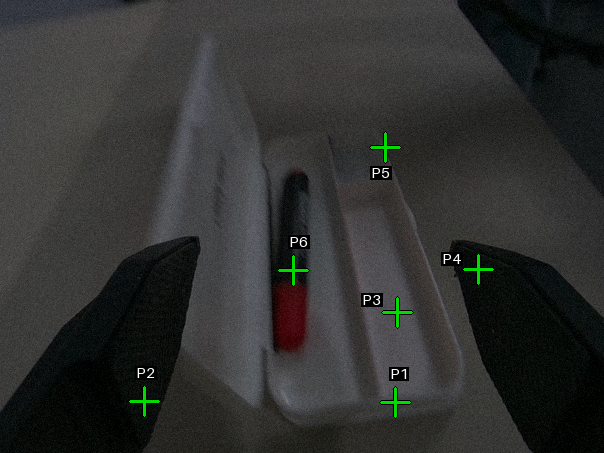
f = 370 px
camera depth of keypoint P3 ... 16.2 centimeters
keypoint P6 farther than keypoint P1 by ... 3.8 centimeters
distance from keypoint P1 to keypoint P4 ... 7.2 centimeters
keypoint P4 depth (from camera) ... 8.8 centimeters
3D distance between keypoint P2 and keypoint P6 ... 10.9 centimeters
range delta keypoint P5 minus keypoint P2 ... 16.9 centimeters
